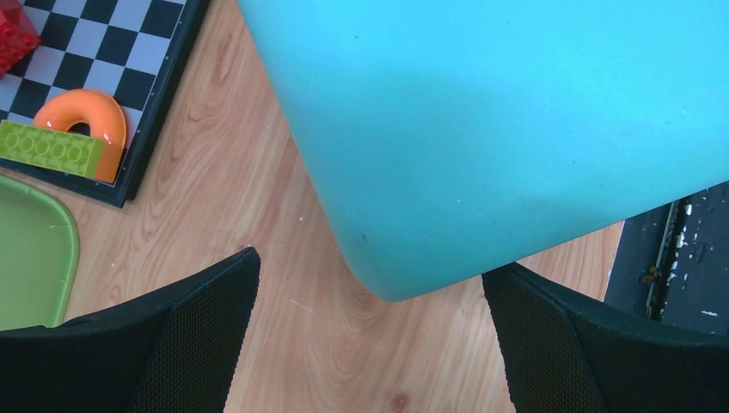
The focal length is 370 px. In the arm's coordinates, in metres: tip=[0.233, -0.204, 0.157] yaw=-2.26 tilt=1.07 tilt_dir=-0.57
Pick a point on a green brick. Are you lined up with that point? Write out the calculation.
Green brick: at (39, 146)
Going straight down, the gripper lands at: (369, 256)
Offset right in the picture ≈ -0.297 m
Offset up in the picture ≈ 0.092 m
Picture right, in the arm's axes = (cos(yaw), sin(yaw)) = (cos(-2.26), sin(-2.26)) = (-0.636, -0.772)
Picture up, in the arm's axes = (-sin(yaw), cos(yaw)) = (0.772, -0.636)
Move = offset right × picture right + offset up × picture up = -0.297 × (-0.636, -0.772) + 0.092 × (0.772, -0.636) = (0.260, 0.171) m
Target = tip + move = (0.233, -0.204) + (0.260, 0.171) = (0.493, -0.033) m
Distance to move = √(0.260² + 0.171²) = 0.311 m
Lined up (within 0.02 m)? 0.311 ≥ 0.02, so no
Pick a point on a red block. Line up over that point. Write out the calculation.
Red block: at (19, 33)
Going straight down, the gripper lands at: (369, 256)
Offset right in the picture ≈ -0.359 m
Offset up in the picture ≈ 0.209 m
Picture right, in the arm's axes = (cos(yaw), sin(yaw)) = (cos(-2.26), sin(-2.26)) = (-0.636, -0.772)
Picture up, in the arm's axes = (-sin(yaw), cos(yaw)) = (0.772, -0.636)
Move = offset right × picture right + offset up × picture up = -0.359 × (-0.636, -0.772) + 0.209 × (0.772, -0.636) = (0.390, 0.144) m
Target = tip + move = (0.233, -0.204) + (0.390, 0.144) = (0.623, -0.060) m
Distance to move = √(0.390² + 0.144²) = 0.416 m
Lined up before the move (within 0.02 m)? 0.416 ≥ 0.02, so no
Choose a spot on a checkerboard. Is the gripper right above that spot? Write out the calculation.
Checkerboard: at (113, 47)
Going straight down, the gripper lands at: (369, 256)
Offset right in the picture ≈ -0.273 m
Offset up in the picture ≈ 0.199 m
Picture right, in the arm's axes = (cos(yaw), sin(yaw)) = (cos(-2.26), sin(-2.26)) = (-0.636, -0.772)
Picture up, in the arm's axes = (-sin(yaw), cos(yaw)) = (0.772, -0.636)
Move = offset right × picture right + offset up × picture up = -0.273 × (-0.636, -0.772) + 0.199 × (0.772, -0.636) = (0.327, 0.084) m
Target = tip + move = (0.233, -0.204) + (0.327, 0.084) = (0.560, -0.120) m
Distance to move = √(0.327² + 0.084²) = 0.338 m
Lined up (within 0.02 m)? 0.338 ≥ 0.02, so no
